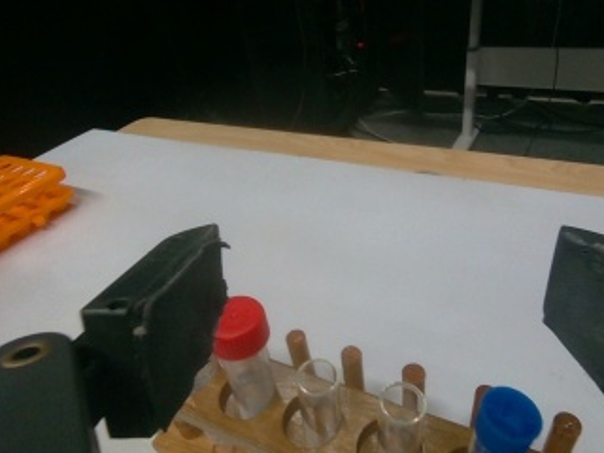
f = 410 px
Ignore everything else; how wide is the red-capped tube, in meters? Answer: 0.017
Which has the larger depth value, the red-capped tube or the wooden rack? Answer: wooden rack
